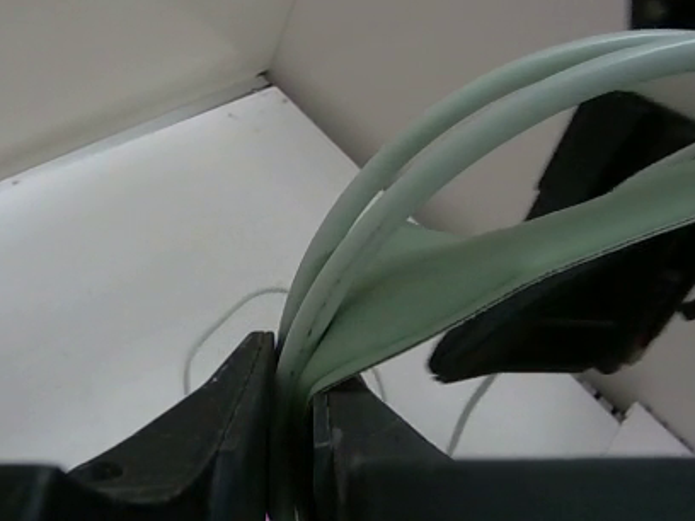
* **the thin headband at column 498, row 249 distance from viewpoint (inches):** 5
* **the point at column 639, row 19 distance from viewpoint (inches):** 10
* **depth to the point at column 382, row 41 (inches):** 36
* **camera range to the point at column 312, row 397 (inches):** 4
